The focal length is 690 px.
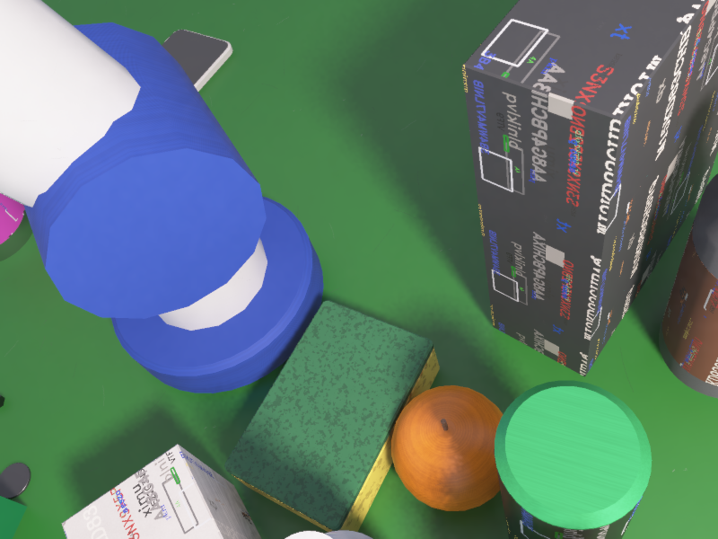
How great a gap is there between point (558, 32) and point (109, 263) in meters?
0.22

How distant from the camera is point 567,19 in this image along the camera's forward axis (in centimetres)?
24.7

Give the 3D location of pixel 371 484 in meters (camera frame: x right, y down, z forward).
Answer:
(0.006, 0.114, 0.363)

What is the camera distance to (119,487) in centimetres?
33.0

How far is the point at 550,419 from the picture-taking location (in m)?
0.24

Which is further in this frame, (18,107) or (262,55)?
(262,55)

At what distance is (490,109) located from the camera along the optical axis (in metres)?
0.26

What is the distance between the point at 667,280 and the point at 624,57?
21.5 centimetres

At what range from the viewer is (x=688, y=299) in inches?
12.70

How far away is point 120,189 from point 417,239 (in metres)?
0.22

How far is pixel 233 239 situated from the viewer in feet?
1.14

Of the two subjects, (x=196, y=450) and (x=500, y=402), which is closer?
(x=500, y=402)

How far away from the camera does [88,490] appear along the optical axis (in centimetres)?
41.7

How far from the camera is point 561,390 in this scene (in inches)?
9.85

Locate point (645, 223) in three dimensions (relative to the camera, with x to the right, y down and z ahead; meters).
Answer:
(0.137, -0.022, 0.328)

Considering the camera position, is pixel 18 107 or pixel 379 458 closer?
pixel 18 107

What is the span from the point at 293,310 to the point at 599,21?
0.788 feet
